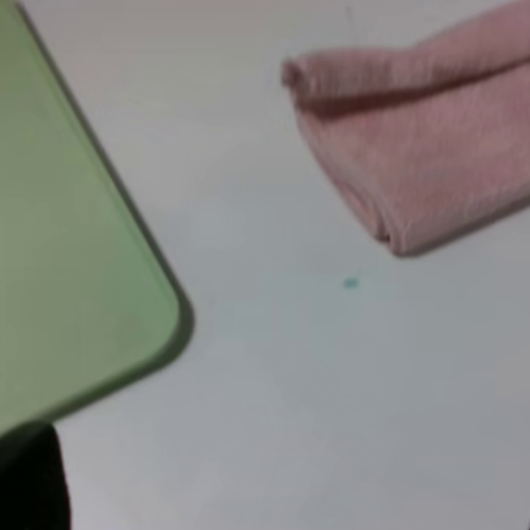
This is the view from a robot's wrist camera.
what is distance of the tray at (32, 233) to the camera
I need it in mm.
459mm

Lateral offset direction of the tray at (32, 233) relative to the TCP: left or right?
left

